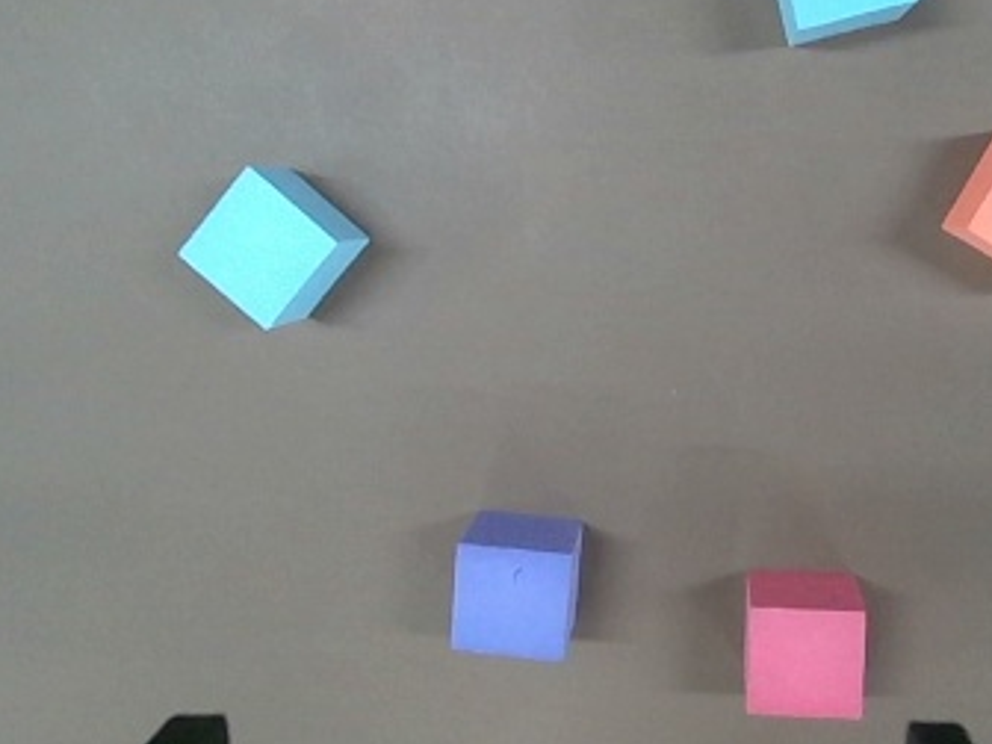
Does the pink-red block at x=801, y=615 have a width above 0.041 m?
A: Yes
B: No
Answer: A
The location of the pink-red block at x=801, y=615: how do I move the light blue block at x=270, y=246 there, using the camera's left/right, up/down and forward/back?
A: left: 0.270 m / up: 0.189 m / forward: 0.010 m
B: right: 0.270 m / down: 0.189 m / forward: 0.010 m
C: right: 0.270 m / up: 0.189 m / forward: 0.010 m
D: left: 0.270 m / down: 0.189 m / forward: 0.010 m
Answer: B
